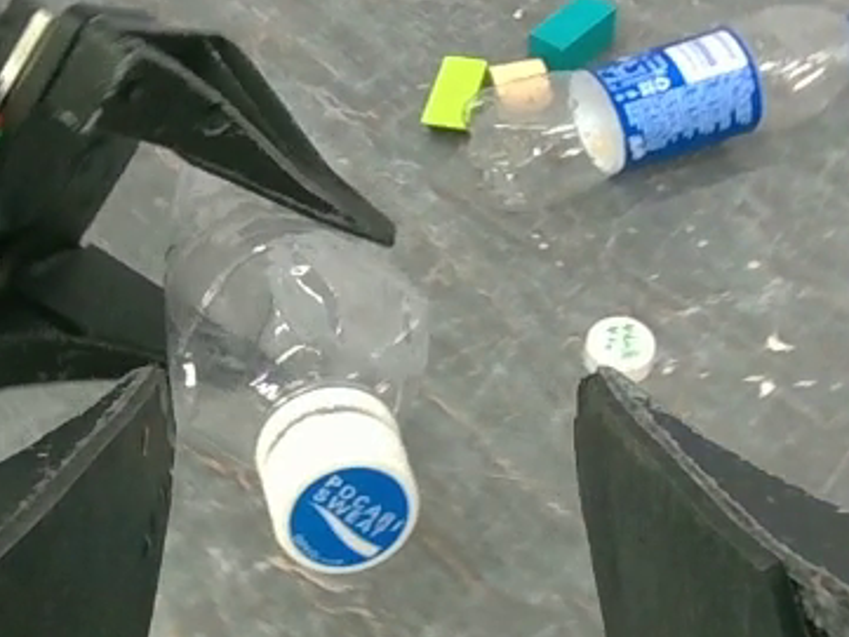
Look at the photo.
[request] With respect to the bottle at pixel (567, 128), does the small white cap at pixel (614, 339) appear down or up in the frame?
[reply] down
[request] Compared with 4 in, is the label wider?
[reply] no
[request] Toward the label in the image: is the small white cap at pixel (614, 339) moved up or down?
[reply] up
